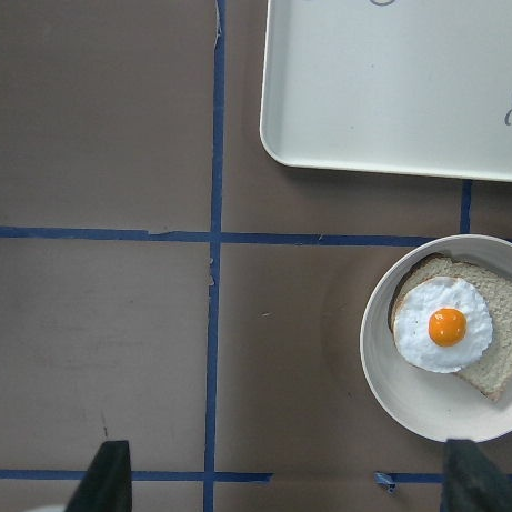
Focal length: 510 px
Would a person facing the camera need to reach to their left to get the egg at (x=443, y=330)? Yes.
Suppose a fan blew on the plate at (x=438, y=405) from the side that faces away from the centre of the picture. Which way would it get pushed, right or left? Left.
